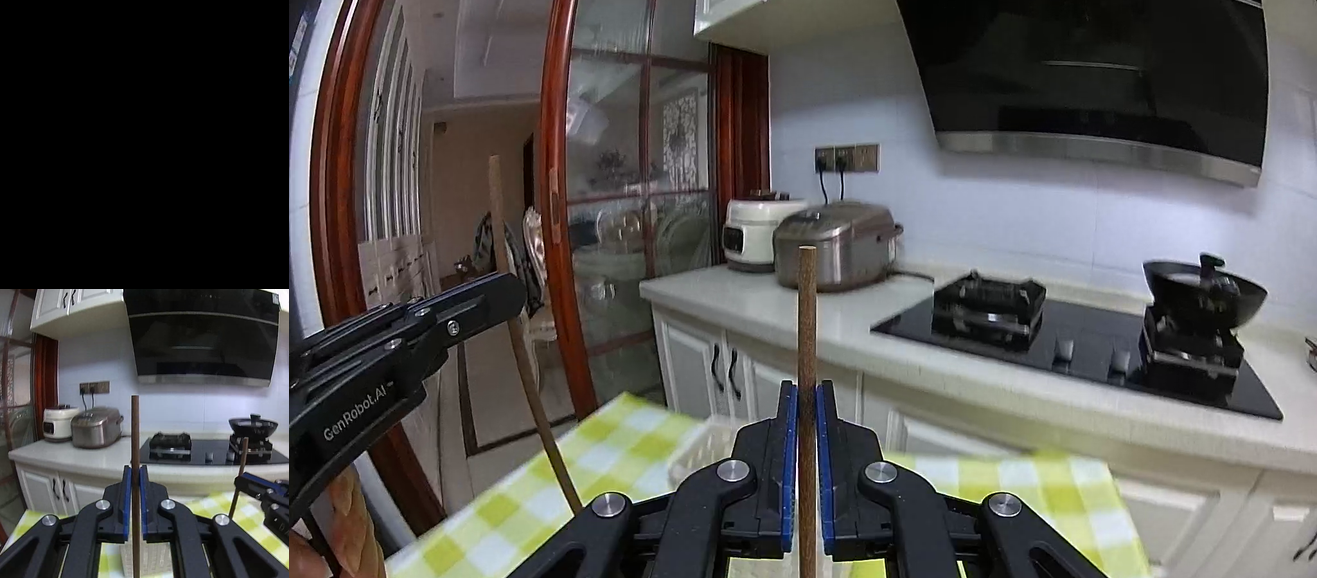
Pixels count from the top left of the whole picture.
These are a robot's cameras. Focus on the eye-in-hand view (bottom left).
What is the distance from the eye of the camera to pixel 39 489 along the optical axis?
84.9 centimetres

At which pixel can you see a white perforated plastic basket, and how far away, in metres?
[127,561], 0.266 metres

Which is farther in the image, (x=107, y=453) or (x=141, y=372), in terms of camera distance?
(x=141, y=372)

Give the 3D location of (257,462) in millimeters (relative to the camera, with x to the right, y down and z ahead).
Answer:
(510, 134, 664)

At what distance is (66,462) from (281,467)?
3.238 feet

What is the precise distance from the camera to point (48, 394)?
1295 mm

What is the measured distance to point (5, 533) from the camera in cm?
81.4

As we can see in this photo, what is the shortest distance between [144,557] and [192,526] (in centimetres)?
28.9

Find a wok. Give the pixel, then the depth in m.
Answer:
(253,425), 0.730 m

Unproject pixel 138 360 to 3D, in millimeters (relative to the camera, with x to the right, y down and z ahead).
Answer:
(-33, -444, 997)

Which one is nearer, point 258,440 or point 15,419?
point 258,440

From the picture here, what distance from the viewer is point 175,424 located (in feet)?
3.943

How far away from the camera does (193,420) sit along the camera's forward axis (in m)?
1.172

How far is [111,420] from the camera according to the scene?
39.14 inches

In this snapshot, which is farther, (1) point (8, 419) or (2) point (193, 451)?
(1) point (8, 419)

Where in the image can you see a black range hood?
(204, 335)

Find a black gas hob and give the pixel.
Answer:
(215, 451)

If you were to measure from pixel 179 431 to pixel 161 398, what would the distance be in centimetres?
25.8

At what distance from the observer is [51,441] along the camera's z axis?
1073 mm

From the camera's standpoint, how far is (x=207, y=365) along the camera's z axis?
0.943 m

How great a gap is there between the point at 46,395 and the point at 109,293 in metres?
0.977
